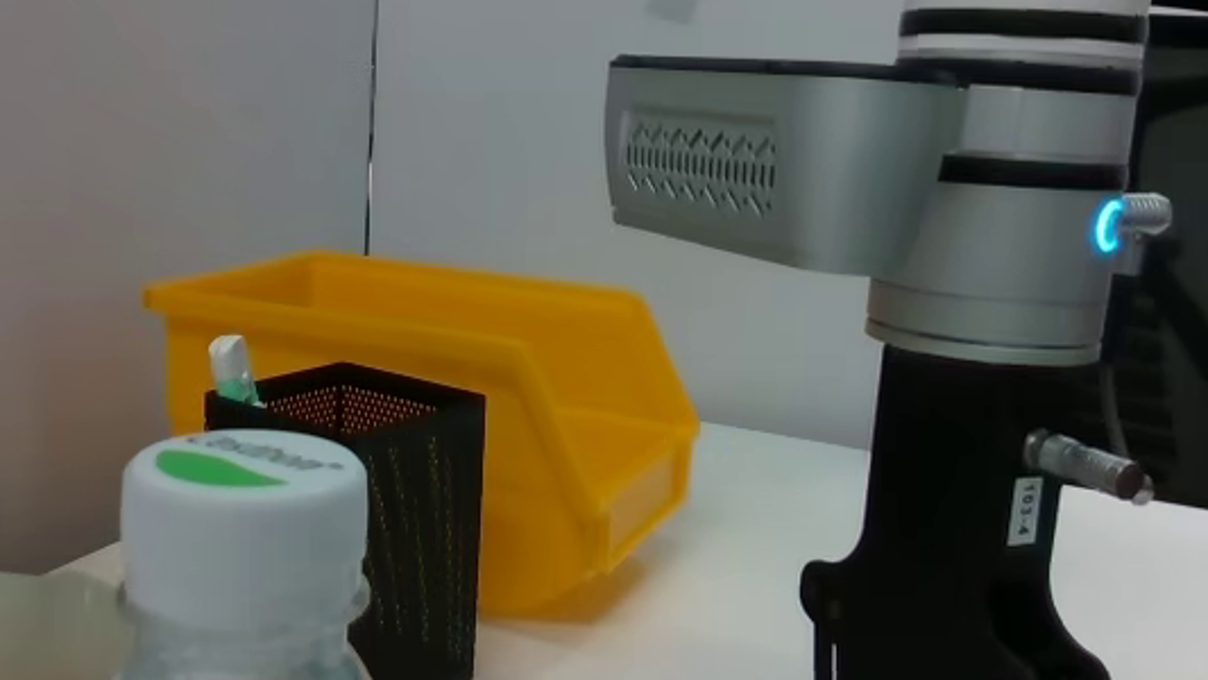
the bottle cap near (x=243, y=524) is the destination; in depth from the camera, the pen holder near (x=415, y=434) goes closer
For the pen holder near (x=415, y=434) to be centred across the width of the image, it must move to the right.
